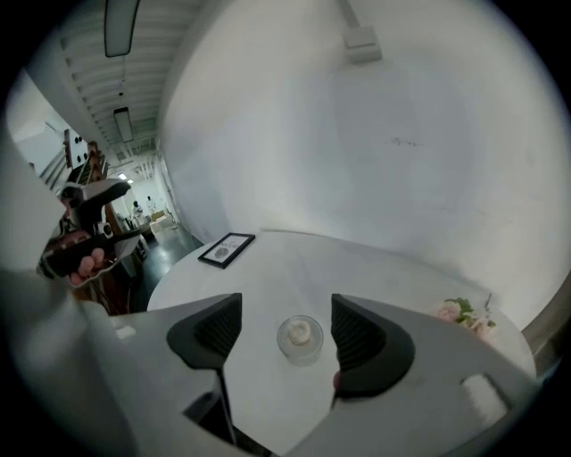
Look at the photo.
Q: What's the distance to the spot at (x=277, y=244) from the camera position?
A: Around 510 mm.
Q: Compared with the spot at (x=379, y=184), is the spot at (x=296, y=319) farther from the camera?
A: Nope.
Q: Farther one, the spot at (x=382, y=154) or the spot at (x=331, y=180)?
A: The spot at (x=331, y=180).
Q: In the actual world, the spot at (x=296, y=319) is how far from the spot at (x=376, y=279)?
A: Around 217 mm.
